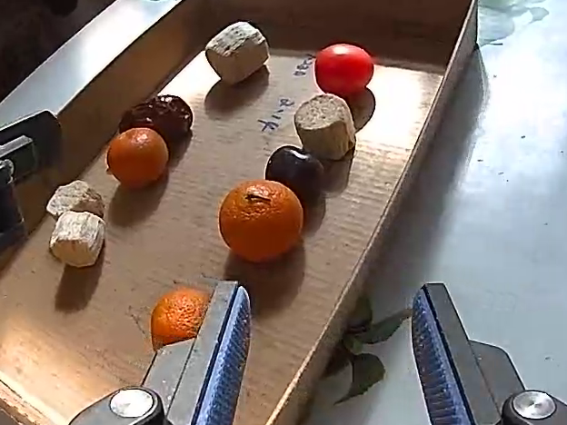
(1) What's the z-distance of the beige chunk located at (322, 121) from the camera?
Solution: Around 26.7 cm.
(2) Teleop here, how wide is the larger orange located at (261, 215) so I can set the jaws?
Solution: Around 3.5 cm.
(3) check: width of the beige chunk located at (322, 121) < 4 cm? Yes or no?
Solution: Yes.
